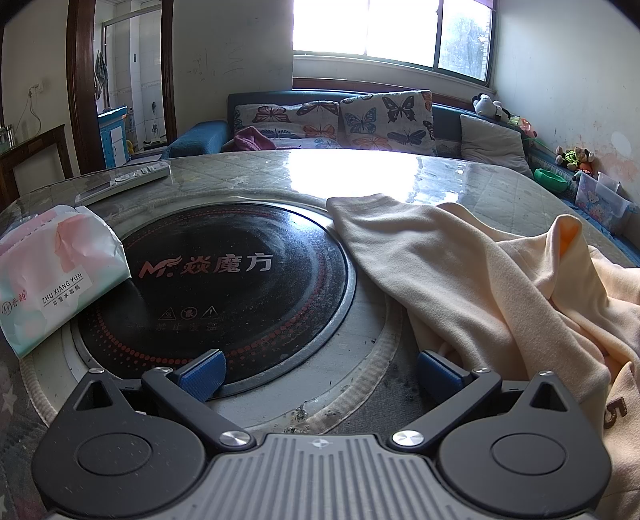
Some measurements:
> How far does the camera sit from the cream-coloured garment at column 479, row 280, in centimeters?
18.7 cm
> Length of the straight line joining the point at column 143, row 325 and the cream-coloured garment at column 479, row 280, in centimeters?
23.2 cm
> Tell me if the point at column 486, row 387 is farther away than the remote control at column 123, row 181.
no
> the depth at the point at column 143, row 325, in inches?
6.8 in
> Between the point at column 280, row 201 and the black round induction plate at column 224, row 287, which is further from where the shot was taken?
the point at column 280, row 201
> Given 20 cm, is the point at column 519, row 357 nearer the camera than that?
yes
